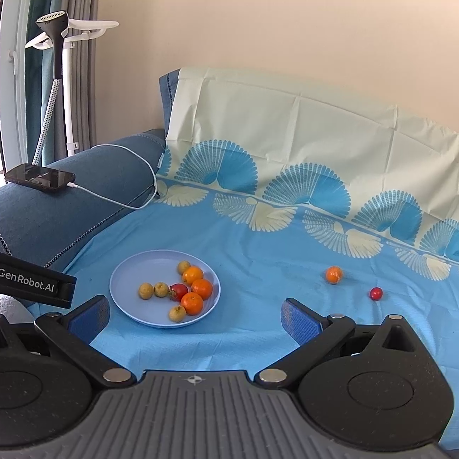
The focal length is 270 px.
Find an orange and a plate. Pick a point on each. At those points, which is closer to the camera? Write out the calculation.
Orange: pixel (191, 302), depth: about 42.2 cm
Plate: pixel (152, 267), depth: about 51.2 cm
Depths: 42.2 < 51.2
Answer: orange
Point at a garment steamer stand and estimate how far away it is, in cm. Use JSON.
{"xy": [93, 29], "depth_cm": 62.7}
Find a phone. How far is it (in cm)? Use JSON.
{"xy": [44, 179], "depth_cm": 45.7}
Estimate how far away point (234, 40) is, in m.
0.715
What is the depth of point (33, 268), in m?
0.128
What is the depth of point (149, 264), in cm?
51.7
